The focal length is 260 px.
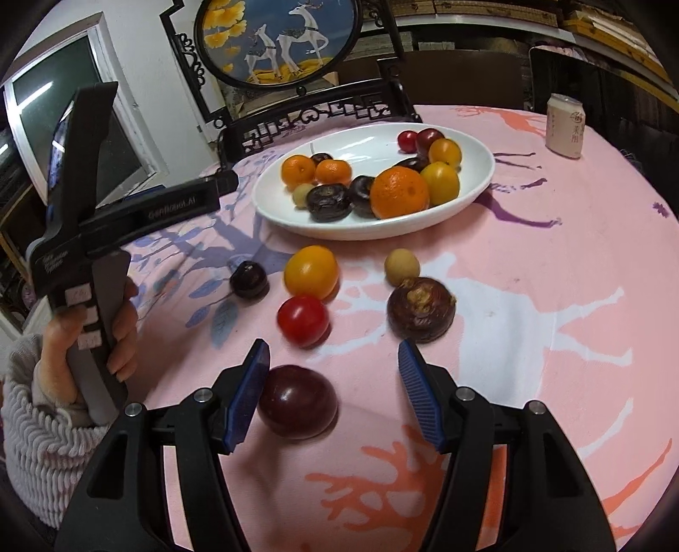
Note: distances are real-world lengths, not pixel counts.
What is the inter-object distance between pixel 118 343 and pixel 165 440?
0.118 m

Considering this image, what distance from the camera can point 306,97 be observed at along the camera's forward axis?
15.80 inches

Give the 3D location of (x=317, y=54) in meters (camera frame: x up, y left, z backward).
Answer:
(0.400, 0.033, -0.341)

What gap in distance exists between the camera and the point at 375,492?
0.091 meters

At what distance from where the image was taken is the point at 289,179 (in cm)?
27.1

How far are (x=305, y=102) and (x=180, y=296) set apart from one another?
0.402m

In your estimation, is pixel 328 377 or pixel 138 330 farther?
pixel 138 330

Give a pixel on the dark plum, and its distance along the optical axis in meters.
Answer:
(297,401), 0.107 meters

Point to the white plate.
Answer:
(475, 187)

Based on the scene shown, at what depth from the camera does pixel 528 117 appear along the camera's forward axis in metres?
0.355

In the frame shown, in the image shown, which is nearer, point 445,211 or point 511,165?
point 445,211

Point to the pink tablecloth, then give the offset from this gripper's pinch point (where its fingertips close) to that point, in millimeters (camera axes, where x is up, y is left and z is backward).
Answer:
(531,263), offset (46, -141, -22)

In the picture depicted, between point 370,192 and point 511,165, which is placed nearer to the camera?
point 370,192

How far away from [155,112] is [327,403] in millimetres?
1464

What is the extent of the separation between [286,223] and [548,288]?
196mm

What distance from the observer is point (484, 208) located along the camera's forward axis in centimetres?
20.4

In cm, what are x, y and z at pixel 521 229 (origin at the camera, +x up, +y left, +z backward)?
(3.9, -15.3, -17.4)

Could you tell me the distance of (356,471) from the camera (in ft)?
0.333

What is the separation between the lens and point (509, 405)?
0.328 feet

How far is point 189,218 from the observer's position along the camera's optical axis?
12.1 cm
